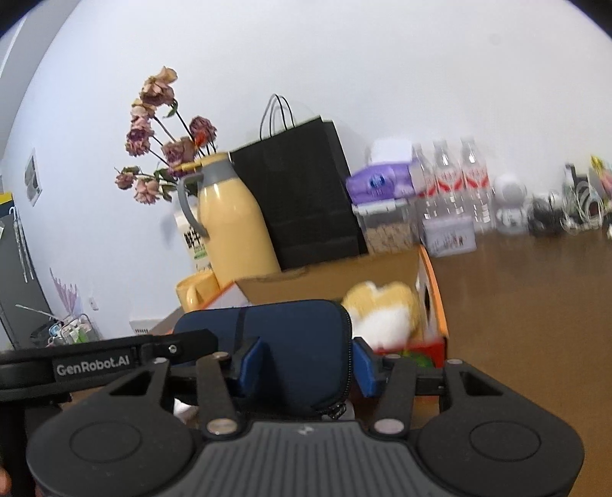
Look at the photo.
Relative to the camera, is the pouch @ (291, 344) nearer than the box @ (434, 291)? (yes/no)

Yes

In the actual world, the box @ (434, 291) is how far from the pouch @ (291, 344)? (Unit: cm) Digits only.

17.3

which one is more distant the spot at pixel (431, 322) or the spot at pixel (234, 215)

spot at pixel (234, 215)

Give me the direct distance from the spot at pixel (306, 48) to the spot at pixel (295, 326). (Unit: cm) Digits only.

71.0

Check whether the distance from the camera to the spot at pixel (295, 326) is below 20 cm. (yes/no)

Yes

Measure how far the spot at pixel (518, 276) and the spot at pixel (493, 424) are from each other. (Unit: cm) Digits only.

41.4

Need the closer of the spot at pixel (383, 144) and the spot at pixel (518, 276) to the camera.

spot at pixel (518, 276)

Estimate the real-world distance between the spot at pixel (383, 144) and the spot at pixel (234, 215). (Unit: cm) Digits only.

34.5

